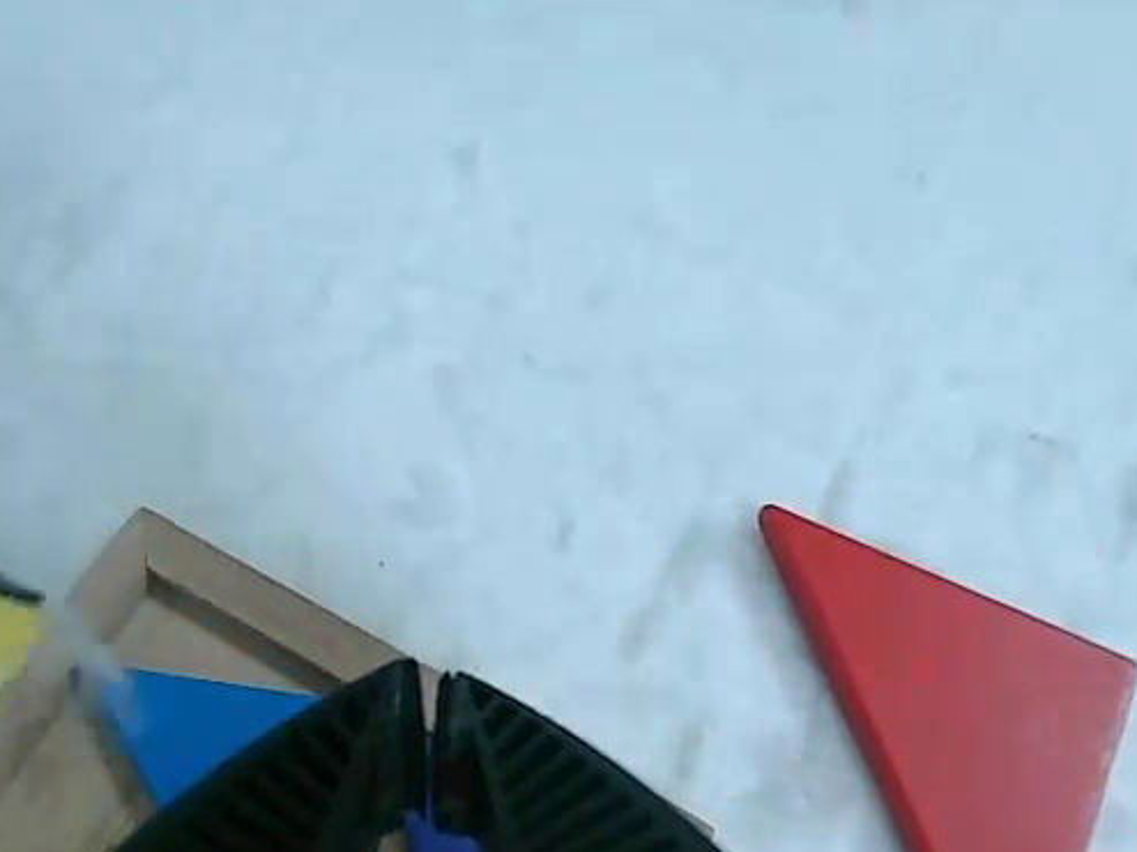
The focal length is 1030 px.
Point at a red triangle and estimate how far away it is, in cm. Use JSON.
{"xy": [942, 708], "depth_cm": 18.5}
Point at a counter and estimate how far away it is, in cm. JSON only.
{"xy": [426, 213], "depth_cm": 23.9}
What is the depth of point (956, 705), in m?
0.185
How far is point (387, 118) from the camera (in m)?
0.251
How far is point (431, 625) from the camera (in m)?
0.201
